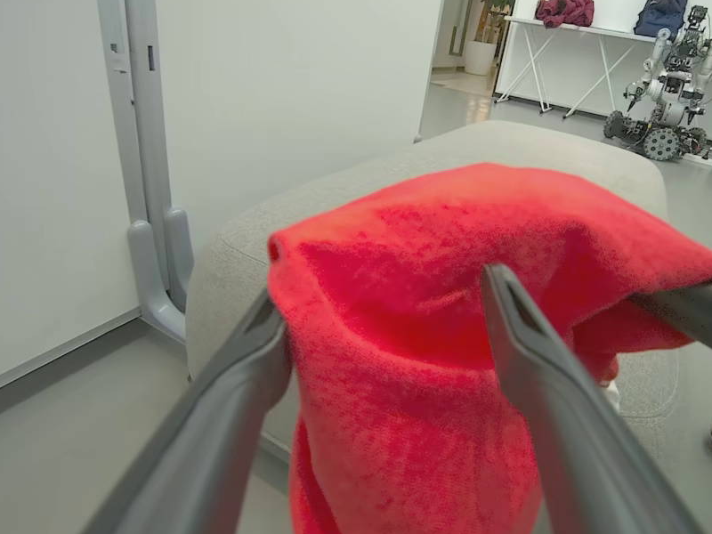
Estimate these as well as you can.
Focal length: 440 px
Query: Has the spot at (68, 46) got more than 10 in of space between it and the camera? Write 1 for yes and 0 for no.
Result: 1
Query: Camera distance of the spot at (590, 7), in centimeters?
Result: 314.8 cm
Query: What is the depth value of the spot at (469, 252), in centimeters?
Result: 11.1 cm
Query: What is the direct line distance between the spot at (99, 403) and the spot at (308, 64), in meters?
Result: 0.738 m
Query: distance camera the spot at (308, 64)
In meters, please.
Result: 0.917 m
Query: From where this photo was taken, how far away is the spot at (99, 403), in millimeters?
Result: 694 mm
